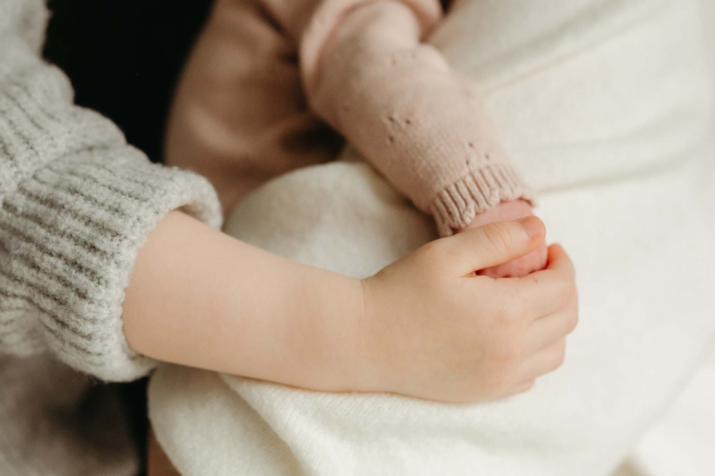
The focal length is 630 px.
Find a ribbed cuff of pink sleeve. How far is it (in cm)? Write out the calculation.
Pixel: (477, 196)
Endpoints: (433, 216), (519, 176)
Size in the image = sqrt((519 - 433)^2 + (216 - 176)^2) = 95 px
True size ≈ 3.8 cm
Depth = focal length * true size / size in the image = 630 * 3.8 / 95 = 25.2 cm
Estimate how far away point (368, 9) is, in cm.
31.0
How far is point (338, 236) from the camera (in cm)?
27.4
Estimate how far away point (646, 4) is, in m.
0.298
